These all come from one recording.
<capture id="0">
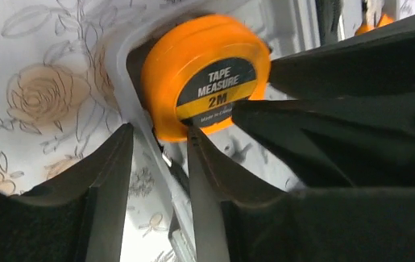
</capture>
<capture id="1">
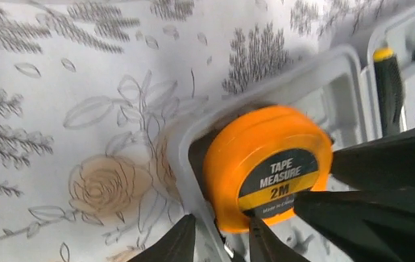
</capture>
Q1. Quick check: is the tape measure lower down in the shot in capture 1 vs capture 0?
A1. Yes.

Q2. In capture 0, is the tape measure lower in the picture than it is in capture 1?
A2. No.

